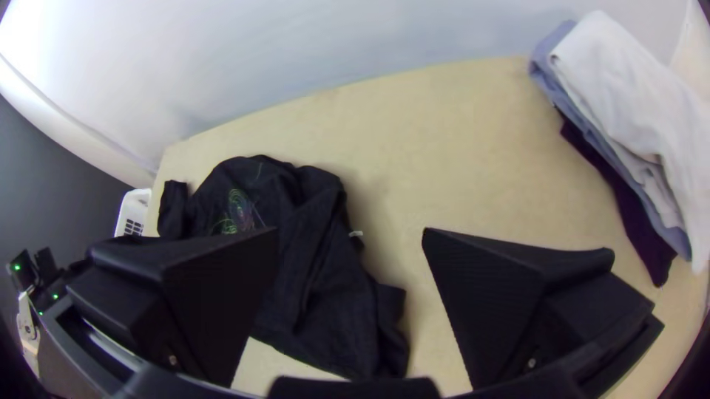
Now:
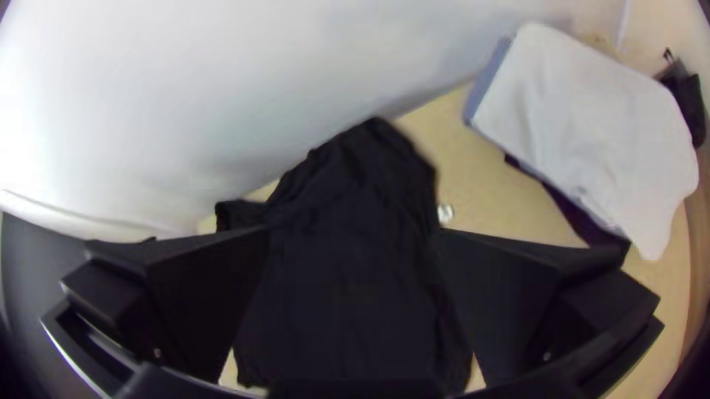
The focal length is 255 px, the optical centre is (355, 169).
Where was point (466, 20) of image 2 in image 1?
[531, 0]
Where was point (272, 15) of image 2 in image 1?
out of view
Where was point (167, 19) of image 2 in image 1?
out of view
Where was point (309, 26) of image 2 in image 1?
out of view
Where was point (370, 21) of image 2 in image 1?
out of view
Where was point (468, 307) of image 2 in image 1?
on the gripper
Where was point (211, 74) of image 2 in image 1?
out of view
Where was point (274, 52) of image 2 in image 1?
out of view
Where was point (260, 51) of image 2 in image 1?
out of view
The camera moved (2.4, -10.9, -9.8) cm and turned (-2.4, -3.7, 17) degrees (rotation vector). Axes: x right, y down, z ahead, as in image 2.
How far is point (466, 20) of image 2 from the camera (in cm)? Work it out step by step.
Match in image 1: (531, 0)
Lens distortion: too large to triangulate
Depth by eye ≈ 33.1 cm
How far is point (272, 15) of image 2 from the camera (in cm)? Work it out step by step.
Match in image 1: out of view, so can't triangulate
Depth by eye ≈ 28.0 cm
